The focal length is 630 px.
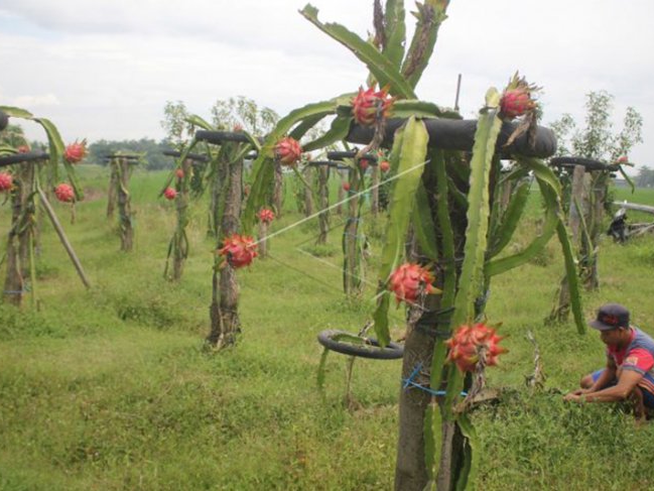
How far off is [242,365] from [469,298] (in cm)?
387

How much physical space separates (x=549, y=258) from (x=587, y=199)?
3701mm

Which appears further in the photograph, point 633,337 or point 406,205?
point 633,337

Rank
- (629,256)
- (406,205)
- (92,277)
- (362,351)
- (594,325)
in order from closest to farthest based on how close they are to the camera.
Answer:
(406,205) → (362,351) → (594,325) → (92,277) → (629,256)

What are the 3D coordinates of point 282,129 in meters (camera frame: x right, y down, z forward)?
(-0.14, -0.36, 1.96)

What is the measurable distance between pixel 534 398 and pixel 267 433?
1722 mm

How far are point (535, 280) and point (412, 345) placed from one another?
7885mm

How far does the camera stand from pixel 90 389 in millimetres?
4560

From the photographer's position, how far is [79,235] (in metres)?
13.8

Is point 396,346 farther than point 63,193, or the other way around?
point 63,193

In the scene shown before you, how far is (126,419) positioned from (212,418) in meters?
0.54

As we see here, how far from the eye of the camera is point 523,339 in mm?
6316

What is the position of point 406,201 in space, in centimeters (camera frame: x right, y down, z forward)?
(21, -12, 163)

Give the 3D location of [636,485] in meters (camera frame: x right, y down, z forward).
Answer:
(1.60, 1.24, 3.21)

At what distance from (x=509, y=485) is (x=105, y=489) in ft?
6.80

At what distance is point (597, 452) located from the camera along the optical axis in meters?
3.51

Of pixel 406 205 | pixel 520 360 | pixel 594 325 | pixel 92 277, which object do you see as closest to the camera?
pixel 406 205

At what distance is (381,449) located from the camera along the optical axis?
11.5 feet

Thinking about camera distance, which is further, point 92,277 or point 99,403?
point 92,277

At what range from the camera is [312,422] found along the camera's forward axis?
393cm

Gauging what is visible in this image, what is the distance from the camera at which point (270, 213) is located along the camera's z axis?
5.35 metres

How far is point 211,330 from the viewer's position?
221 inches

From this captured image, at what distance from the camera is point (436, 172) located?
1.91m
